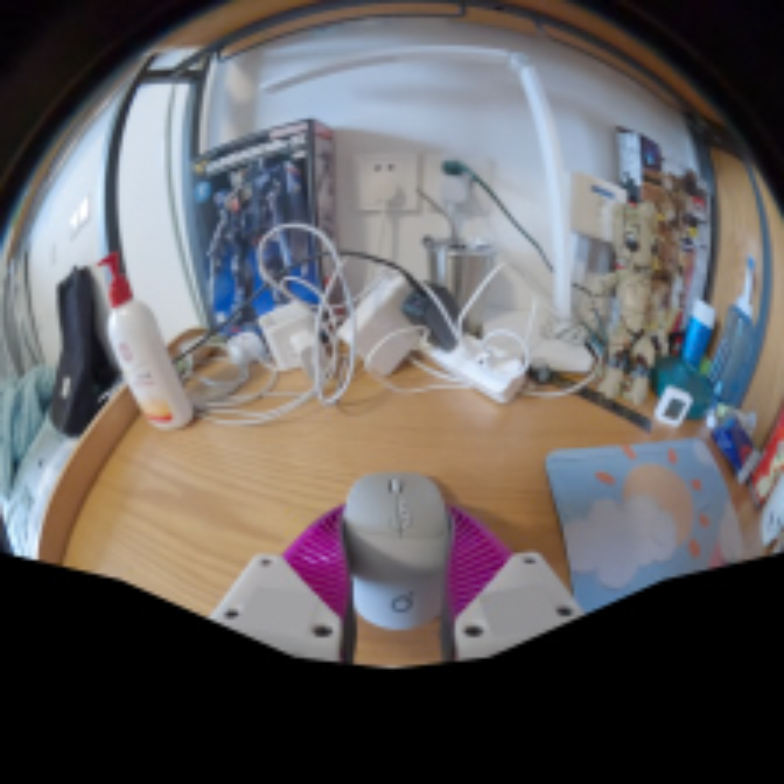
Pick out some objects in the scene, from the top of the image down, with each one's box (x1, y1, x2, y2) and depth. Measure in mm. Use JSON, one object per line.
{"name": "beige robot figure", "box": [588, 203, 658, 406], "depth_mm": 277}
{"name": "white pump bottle", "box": [98, 252, 192, 430], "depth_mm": 203}
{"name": "white power adapter", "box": [340, 276, 420, 374], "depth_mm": 286}
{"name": "black power adapter", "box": [402, 284, 458, 350], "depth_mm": 271}
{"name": "white power adapter", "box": [259, 301, 315, 371], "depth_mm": 321}
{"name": "white power adapter", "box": [290, 329, 329, 382], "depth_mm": 315}
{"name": "white power adapter", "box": [228, 332, 266, 368], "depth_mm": 376}
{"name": "white power strip", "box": [424, 336, 525, 402], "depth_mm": 274}

